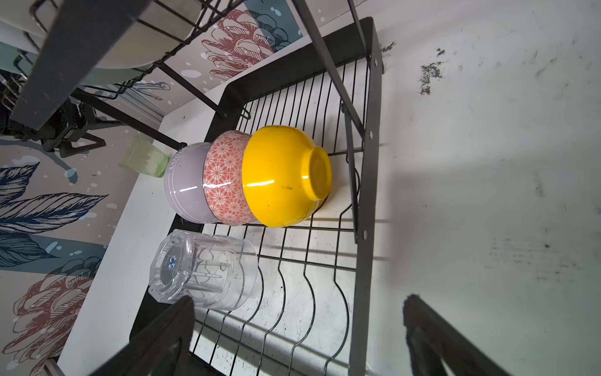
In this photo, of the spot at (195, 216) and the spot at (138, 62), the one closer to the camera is the spot at (138, 62).
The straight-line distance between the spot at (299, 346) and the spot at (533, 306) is 7.9 inches.
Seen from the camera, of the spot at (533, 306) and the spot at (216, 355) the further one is the spot at (216, 355).
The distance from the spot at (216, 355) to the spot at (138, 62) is 12.4 inches.
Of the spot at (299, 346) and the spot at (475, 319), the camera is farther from the spot at (299, 346).
